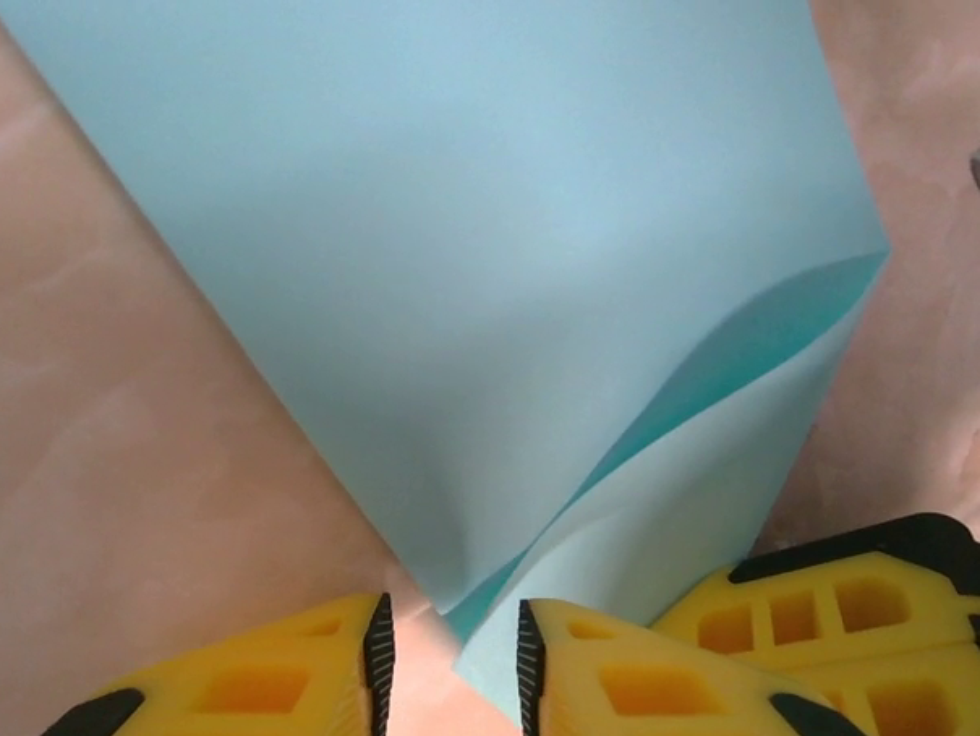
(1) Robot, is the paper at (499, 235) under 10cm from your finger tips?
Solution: Yes
